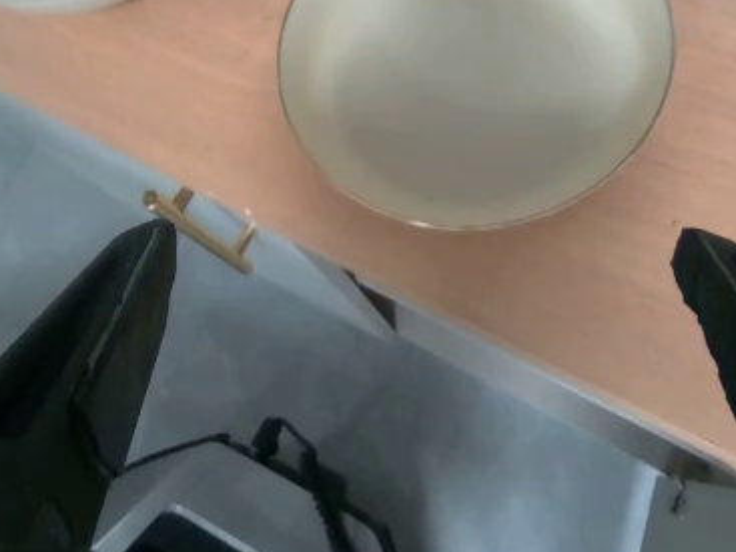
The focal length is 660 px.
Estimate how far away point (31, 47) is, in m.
0.328
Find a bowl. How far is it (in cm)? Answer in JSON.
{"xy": [476, 43], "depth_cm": 27.8}
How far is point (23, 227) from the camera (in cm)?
83.8
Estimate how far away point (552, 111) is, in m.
0.263
